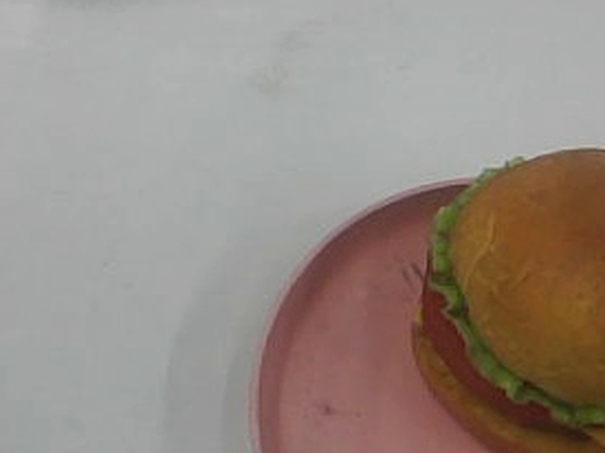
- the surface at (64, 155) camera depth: 49.6cm
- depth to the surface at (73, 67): 52.6cm
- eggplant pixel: Not in frame
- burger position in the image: (595, 293)
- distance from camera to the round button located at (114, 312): Not in frame
